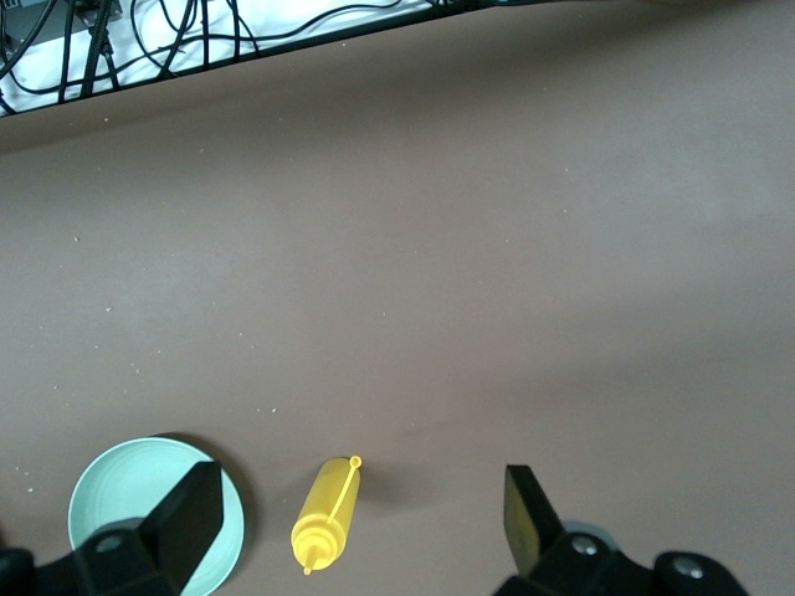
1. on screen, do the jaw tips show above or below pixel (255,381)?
below
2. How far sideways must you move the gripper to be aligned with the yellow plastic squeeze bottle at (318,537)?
left 0.06 meters
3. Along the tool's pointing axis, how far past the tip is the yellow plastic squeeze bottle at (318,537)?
0.22 meters
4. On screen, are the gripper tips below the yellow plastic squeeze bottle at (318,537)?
no
